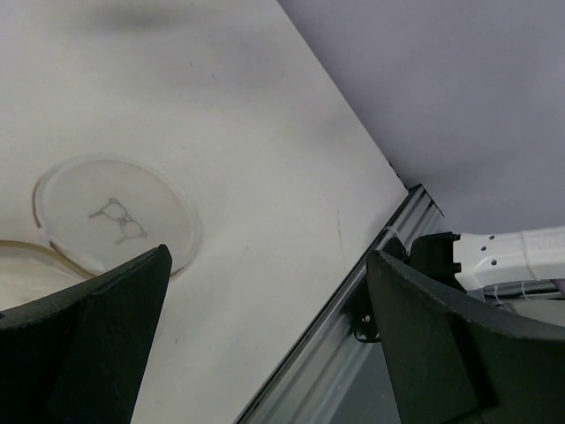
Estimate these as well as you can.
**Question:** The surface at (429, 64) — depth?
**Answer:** 63.3 centimetres

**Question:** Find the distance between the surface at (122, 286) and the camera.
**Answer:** 10.5 centimetres

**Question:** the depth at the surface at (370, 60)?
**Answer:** 69.2 centimetres

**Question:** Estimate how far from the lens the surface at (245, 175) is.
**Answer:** 50.0 centimetres

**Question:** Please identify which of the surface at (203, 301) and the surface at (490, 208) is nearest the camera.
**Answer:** the surface at (203, 301)

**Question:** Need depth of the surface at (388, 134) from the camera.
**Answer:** 75.2 centimetres

